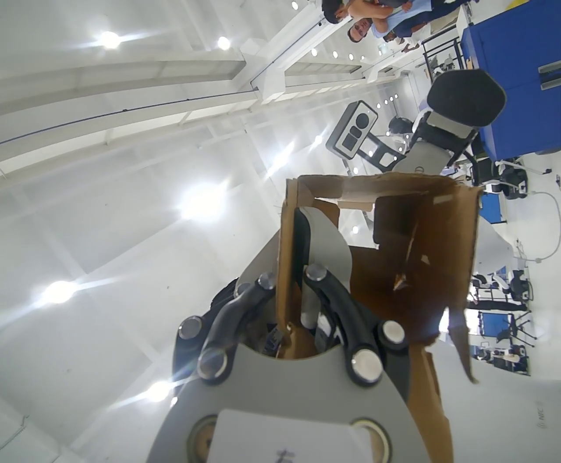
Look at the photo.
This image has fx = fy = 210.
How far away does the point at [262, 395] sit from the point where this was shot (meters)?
0.052
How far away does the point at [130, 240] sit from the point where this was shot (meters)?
3.219
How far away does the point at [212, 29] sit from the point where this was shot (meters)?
3.798
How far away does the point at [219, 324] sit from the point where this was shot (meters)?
0.070
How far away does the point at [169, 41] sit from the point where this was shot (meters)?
3.368
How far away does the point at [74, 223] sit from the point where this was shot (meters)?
2.837
